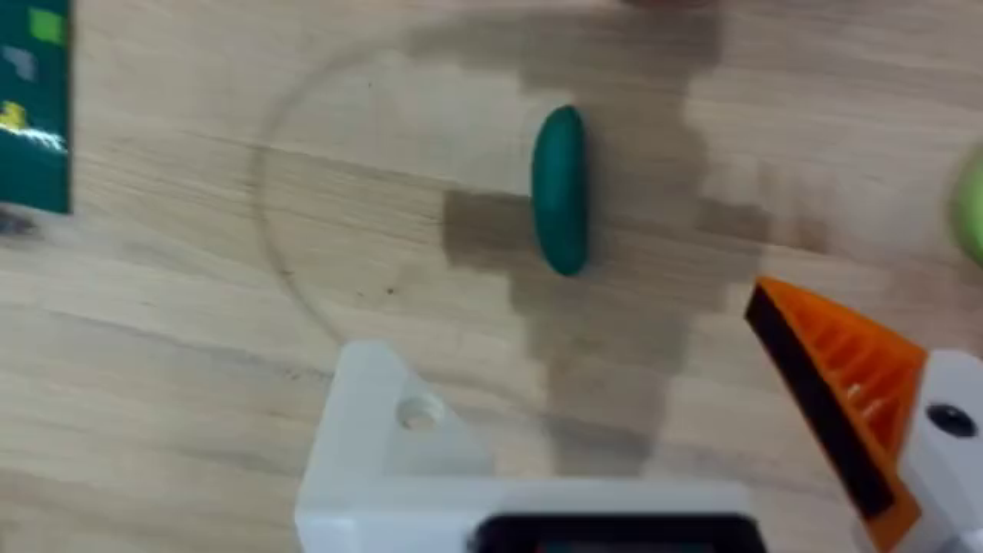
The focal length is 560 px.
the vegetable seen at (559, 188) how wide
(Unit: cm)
From the image, the width of the vegetable seen at (559, 188) is estimated at 3.2 centimetres.
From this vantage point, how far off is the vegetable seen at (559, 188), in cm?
Measured from the camera, the vegetable seen at (559, 188) is 30.1 centimetres away.
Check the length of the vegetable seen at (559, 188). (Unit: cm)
In real life, the vegetable seen at (559, 188) is about 8.9 centimetres long.
